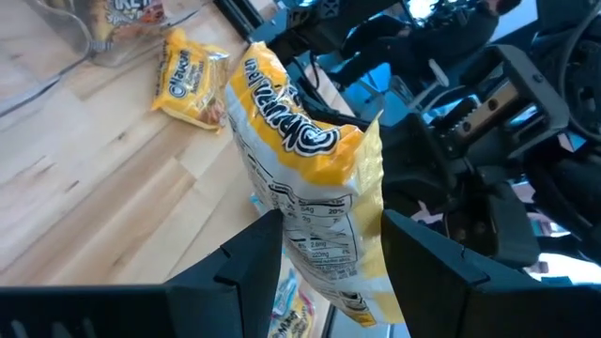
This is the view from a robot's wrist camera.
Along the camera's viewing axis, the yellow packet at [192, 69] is 0.423 m out.
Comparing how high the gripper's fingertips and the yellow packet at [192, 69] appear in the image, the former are lower.
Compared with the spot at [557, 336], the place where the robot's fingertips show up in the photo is higher.
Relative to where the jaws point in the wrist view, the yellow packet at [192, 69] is 0.047 m up.
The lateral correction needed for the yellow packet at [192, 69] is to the left.
